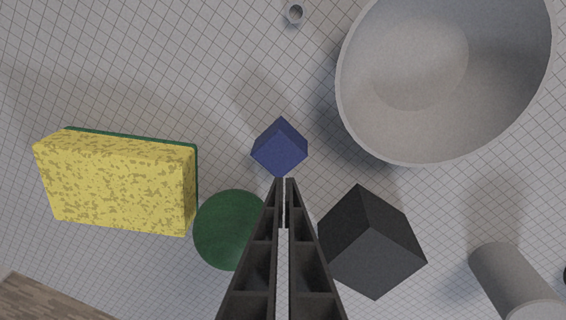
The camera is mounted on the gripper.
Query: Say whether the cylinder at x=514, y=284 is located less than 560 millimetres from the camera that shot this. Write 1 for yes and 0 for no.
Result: 1
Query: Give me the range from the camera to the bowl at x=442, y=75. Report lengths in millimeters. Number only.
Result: 201
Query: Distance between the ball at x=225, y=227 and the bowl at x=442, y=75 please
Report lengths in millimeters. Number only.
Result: 187
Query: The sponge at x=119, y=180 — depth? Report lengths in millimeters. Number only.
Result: 220
